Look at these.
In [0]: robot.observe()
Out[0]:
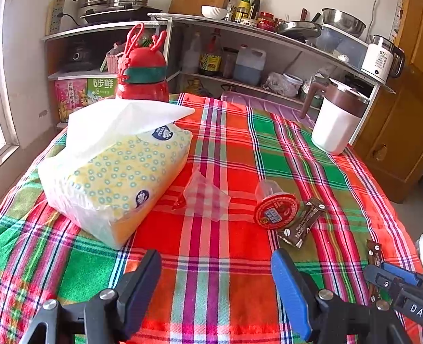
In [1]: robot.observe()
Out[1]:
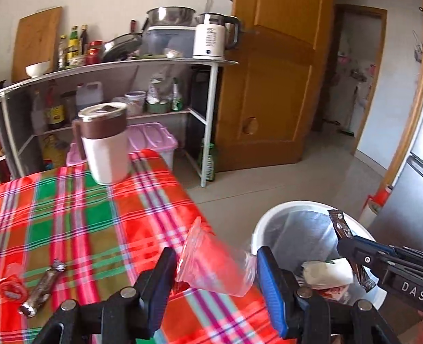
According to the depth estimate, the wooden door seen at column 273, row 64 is 1135 mm from the camera.
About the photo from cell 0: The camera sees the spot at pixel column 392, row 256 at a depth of 189 mm.
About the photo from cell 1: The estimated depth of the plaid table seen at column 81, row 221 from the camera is 269 mm.
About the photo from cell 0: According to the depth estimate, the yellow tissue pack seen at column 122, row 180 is 155 mm from the camera.
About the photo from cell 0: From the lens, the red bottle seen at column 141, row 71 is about 228 mm away.
